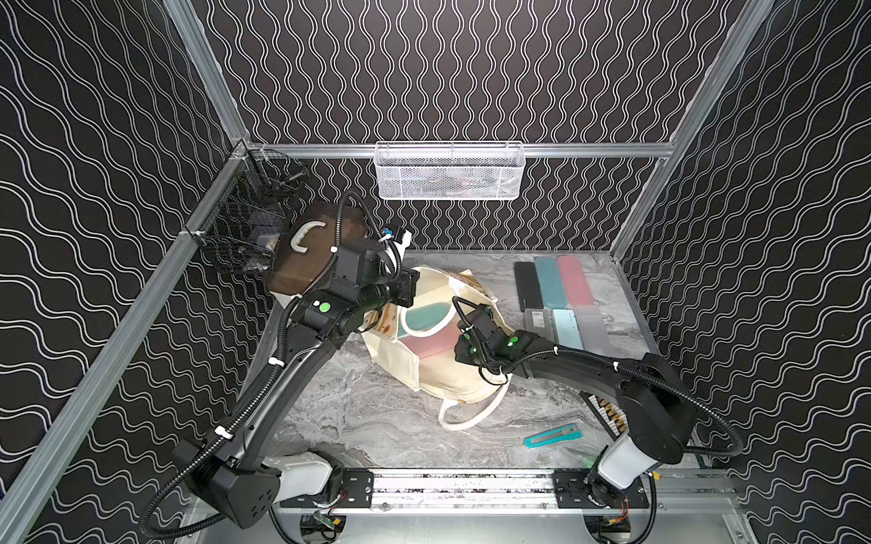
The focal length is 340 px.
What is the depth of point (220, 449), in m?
0.39
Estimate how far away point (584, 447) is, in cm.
81.7
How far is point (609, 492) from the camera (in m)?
0.65
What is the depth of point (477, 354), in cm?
72.4
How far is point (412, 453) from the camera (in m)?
0.81
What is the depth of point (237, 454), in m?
0.39
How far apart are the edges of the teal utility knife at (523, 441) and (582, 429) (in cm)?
14.8
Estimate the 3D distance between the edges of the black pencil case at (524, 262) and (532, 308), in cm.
20.0
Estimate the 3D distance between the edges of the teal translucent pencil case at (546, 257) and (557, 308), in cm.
20.4
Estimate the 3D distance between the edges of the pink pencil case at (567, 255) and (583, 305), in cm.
20.4
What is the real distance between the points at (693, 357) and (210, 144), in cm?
132.7
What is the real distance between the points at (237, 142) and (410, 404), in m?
0.83
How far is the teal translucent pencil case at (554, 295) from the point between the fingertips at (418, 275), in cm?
56.1
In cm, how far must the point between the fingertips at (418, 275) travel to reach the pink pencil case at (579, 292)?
65.0
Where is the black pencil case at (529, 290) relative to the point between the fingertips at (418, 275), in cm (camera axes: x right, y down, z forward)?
34.5, 3.5, 40.1
